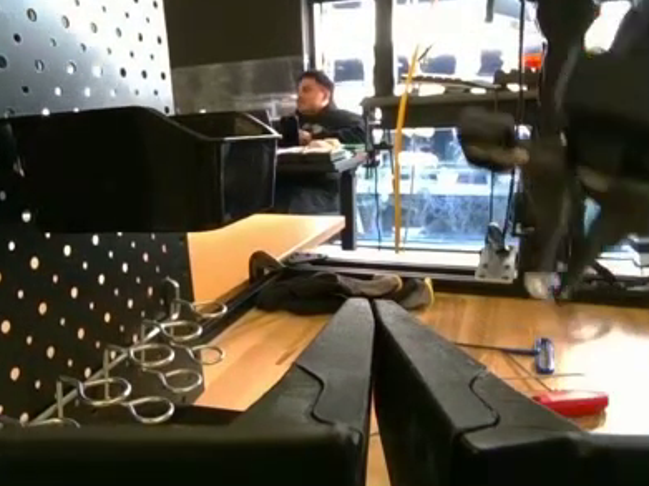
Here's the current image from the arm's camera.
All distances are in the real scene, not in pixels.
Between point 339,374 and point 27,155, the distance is 22.5 centimetres.
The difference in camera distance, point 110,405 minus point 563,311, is -38.0 centimetres.
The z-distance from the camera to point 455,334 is 64.1 centimetres.
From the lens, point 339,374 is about 7.2 centimetres away.
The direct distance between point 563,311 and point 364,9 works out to 320.7 centimetres.
